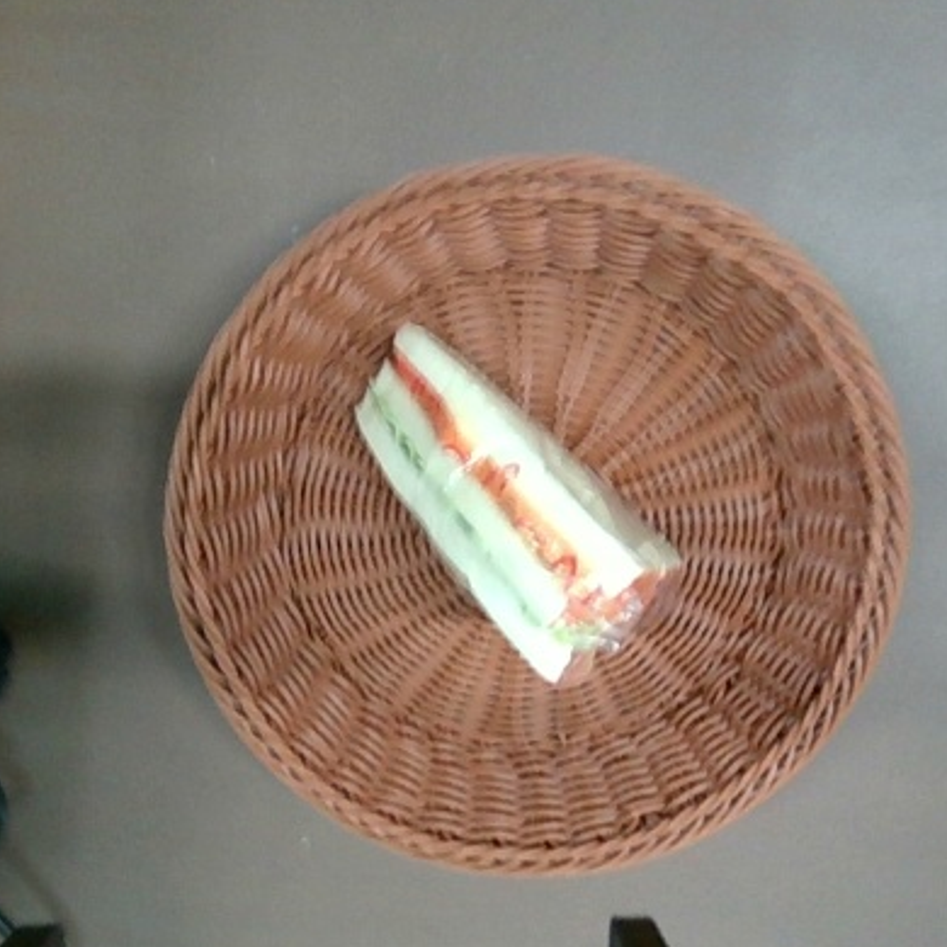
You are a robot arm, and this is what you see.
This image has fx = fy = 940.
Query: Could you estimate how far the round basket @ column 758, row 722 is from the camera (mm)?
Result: 408
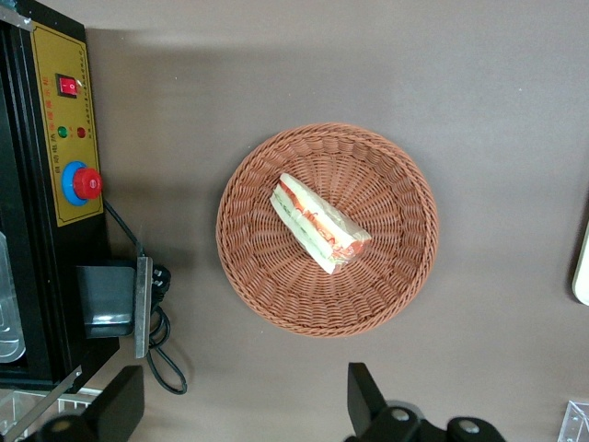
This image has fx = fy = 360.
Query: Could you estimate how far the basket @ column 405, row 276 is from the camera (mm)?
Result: 493
